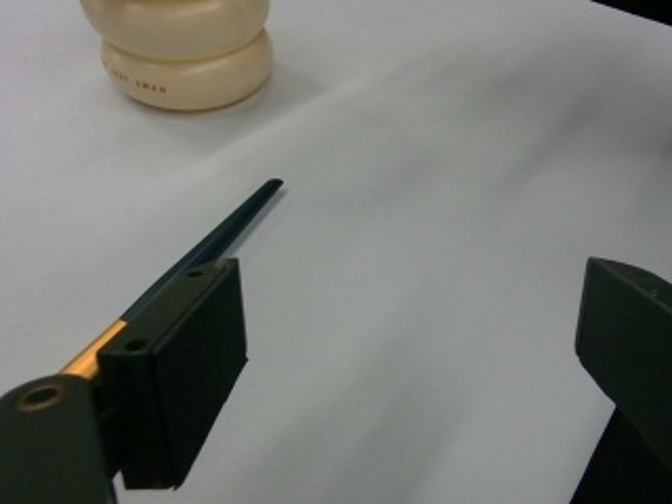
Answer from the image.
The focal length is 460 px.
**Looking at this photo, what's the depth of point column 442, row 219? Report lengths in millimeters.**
~236 mm

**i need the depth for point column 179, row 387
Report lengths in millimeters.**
~72 mm

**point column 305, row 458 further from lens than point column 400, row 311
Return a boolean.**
false

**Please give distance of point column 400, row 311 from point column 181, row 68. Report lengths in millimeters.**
~182 mm

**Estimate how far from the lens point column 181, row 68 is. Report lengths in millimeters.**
~259 mm

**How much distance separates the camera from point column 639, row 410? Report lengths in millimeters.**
~75 mm

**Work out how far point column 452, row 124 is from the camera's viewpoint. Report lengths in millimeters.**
~293 mm

